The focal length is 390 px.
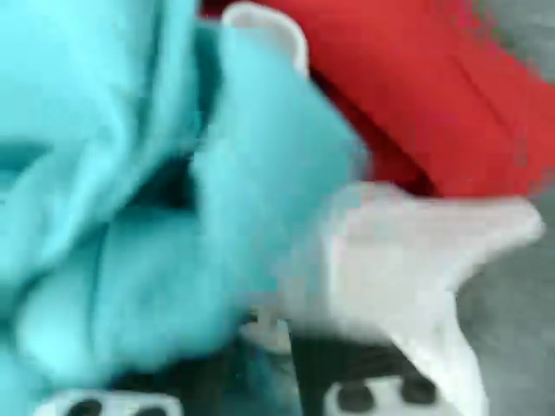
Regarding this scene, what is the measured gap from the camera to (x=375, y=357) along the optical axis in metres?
0.09

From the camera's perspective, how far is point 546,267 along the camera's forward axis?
0.15 metres

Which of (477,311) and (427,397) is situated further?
(477,311)

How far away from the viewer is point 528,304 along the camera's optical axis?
16.0 centimetres

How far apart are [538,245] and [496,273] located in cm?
1.9

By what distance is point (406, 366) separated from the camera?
8.5cm

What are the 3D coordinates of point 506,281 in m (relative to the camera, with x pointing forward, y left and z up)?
(0.157, -0.092, -0.029)

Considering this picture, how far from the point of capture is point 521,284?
158 millimetres

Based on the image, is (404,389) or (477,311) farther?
(477,311)

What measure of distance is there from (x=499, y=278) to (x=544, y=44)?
0.285 ft

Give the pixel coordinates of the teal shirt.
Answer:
(131,217)

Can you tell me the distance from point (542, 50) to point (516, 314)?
102mm

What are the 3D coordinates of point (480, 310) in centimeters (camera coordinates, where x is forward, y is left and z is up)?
(16.2, -8.4, -4.2)

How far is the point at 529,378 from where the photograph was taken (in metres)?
0.17

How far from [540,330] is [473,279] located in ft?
0.13

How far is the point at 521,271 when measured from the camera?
15.6 centimetres

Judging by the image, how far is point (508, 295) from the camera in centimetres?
15.9

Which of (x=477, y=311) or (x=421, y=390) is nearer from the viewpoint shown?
(x=421, y=390)
